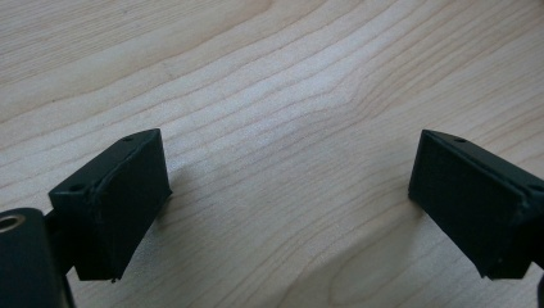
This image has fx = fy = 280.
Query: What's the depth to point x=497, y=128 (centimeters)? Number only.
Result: 11.6
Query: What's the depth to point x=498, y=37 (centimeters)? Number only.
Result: 13.5
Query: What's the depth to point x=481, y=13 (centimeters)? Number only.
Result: 14.0
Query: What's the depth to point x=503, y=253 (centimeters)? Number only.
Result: 6.3
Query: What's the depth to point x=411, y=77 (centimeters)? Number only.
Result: 12.4
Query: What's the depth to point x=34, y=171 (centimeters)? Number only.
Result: 10.3
